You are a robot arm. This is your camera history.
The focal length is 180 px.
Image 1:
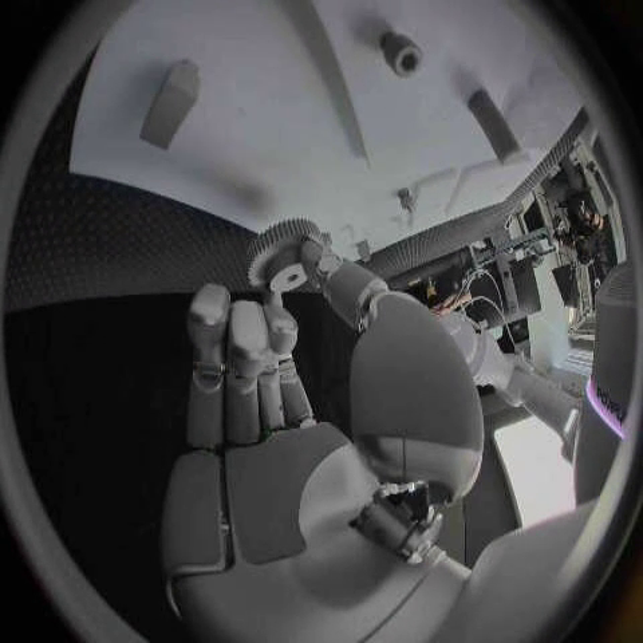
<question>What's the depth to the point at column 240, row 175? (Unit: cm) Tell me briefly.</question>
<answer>9.7 cm from the camera.</answer>
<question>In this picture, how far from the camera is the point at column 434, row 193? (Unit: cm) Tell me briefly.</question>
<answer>Around 16.3 cm.</answer>
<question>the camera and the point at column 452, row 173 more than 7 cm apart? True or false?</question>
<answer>True.</answer>
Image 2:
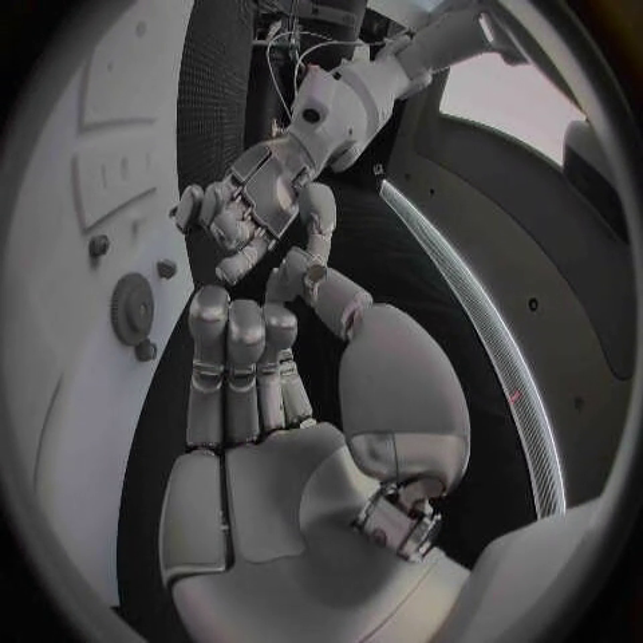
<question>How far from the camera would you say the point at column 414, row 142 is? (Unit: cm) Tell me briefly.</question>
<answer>Depth: 161.8 cm.</answer>
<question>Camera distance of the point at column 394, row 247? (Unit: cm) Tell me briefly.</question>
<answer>Looks like 152.4 cm.</answer>
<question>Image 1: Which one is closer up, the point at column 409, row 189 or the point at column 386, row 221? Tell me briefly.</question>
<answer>The point at column 409, row 189.</answer>
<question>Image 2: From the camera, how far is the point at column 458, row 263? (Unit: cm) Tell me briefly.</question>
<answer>Its depth is about 127.6 cm.</answer>
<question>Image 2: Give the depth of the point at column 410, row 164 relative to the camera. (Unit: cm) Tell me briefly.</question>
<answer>Approximately 173.7 cm.</answer>
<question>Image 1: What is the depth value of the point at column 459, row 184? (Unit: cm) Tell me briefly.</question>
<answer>Somewhere near 14.9 cm.</answer>
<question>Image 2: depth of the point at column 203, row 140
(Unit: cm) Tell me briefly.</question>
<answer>That's 22.9 cm.</answer>
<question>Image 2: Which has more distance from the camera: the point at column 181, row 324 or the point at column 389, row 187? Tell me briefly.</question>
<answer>The point at column 389, row 187 lies farther out.</answer>
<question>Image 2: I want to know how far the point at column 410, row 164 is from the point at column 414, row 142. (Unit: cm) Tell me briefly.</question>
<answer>Close to 24.5 cm.</answer>
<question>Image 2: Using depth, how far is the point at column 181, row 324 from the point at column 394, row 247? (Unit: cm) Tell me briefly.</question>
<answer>My estimate is 167.9 cm.</answer>
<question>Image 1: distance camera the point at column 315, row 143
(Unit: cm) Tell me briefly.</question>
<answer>I'd say 9.3 cm.</answer>
